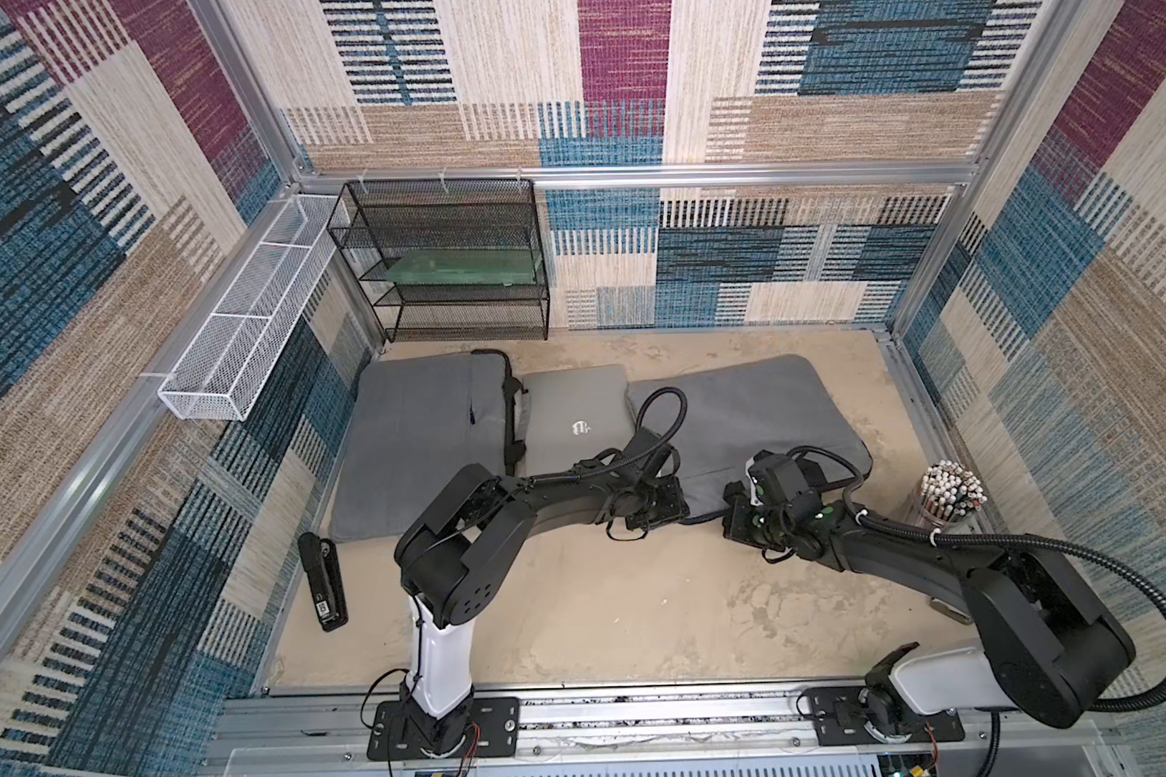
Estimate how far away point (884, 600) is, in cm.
86.0
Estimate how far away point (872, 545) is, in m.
0.59
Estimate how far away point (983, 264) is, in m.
0.98
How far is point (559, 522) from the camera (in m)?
0.61
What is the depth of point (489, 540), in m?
0.51
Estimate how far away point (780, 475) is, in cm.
71.5
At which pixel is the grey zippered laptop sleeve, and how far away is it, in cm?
(470, 404), 107.5 cm
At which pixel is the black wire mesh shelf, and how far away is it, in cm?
(463, 268), 95.5 cm
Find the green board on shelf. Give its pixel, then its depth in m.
(463, 268), 0.955 m
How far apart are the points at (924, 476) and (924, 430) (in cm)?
34.4
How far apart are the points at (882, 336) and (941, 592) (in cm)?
85.3
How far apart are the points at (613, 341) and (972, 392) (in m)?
0.71
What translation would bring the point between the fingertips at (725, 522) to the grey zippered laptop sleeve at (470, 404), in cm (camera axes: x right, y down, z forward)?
-47.2, -19.3, 15.6
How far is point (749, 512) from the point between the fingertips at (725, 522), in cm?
10.4
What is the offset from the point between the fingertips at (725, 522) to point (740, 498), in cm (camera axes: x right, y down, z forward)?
0.5, -5.9, -9.2
